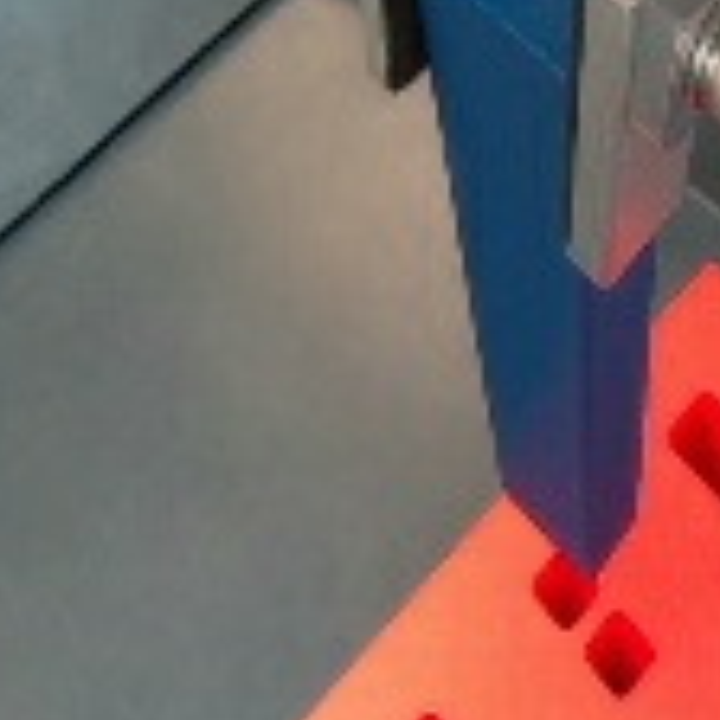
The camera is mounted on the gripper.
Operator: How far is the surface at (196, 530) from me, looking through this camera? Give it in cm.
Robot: I'd say 43.0 cm.
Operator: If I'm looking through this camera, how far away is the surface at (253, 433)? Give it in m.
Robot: Approximately 0.446 m.
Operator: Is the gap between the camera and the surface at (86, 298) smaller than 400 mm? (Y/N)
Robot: N
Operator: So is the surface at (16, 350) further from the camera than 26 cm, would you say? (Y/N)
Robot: Y
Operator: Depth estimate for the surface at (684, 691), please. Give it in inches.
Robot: 12.6 in, roughly.
